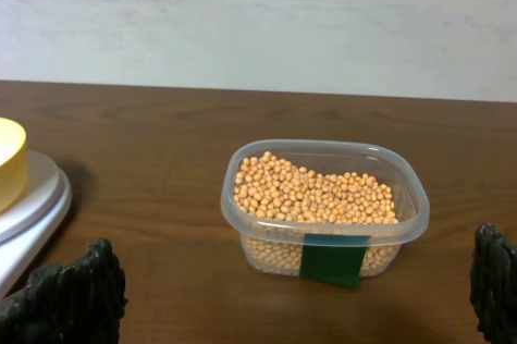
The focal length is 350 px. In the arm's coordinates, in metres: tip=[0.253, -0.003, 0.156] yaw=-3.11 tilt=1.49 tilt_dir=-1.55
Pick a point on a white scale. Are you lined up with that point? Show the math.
White scale: pixel (7, 219)
Where the gripper would land, going straight down: below the image
Offset right in the image: about -0.217 m
Offset up in the image: about 0.149 m
Image right, in the arm's axes = (cos(yaw), sin(yaw)) = (cos(-3.11), sin(-3.11)) = (-1.000, -0.032)
Image up, in the arm's axes = (-sin(yaw), cos(yaw)) = (0.032, -1.000)
Move = offset right * image right + offset up * image up = -0.217 * (-1.000, -0.032) + 0.149 * (0.032, -1.000) = (0.222, -0.142) m
Goal = tip + move = (0.253, -0.003) + (0.222, -0.142) = (0.475, -0.145) m
Distance to move = sqrt(0.222^2 + (-0.142)^2) = 0.264 m
Lined up (within 0.02 m)? 0.264 >= 0.02, so no
